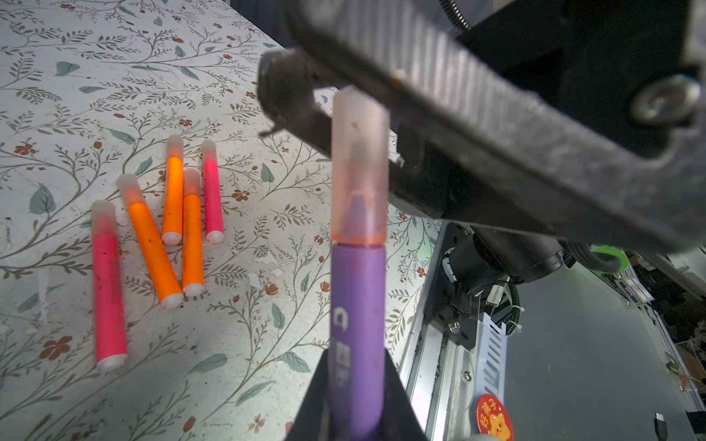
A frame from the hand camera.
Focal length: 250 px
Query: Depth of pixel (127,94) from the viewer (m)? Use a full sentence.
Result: In camera coordinates, pixel (127,94) has a depth of 0.308 m.
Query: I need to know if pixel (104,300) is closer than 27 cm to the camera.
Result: Yes
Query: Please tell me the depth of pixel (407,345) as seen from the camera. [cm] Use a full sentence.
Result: The camera sees pixel (407,345) at a depth of 27.6 cm.
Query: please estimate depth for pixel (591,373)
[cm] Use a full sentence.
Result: The depth of pixel (591,373) is 37.5 cm.
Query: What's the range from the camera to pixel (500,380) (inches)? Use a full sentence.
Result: Pixel (500,380) has a depth from the camera of 11.8 in.
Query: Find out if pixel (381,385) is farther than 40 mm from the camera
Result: Yes
